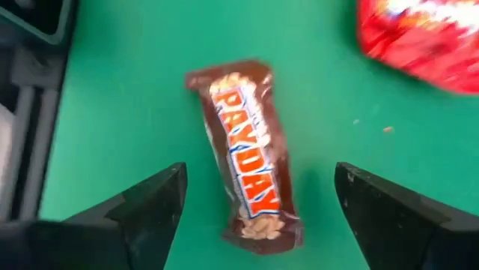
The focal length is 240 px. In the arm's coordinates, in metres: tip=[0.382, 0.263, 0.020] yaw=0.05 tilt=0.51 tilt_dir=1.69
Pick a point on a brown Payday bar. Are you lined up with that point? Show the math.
Brown Payday bar: pixel (247, 157)
Where the gripper would land: (261, 174)
Gap right in the picture ≈ -0.007 m
Gap up in the picture ≈ 0.008 m
Picture right, in the arm's axes = (cos(yaw), sin(yaw)) = (cos(0.05), sin(0.05)) = (0.999, 0.050)
Picture up, in the arm's axes = (-sin(yaw), cos(yaw)) = (-0.050, 0.999)
Move = gap right · picture right + gap up · picture up = -0.007 · (0.999, 0.050) + 0.008 · (-0.050, 0.999) = (-0.007, 0.008) m
Goal = tip + move = (0.382, 0.263) + (-0.007, 0.008) = (0.375, 0.271) m
Length of the move = √((-0.007)² + 0.008²) = 0.011 m
Lined up (within 0.02 m)? 0.011 < 0.02, so yes
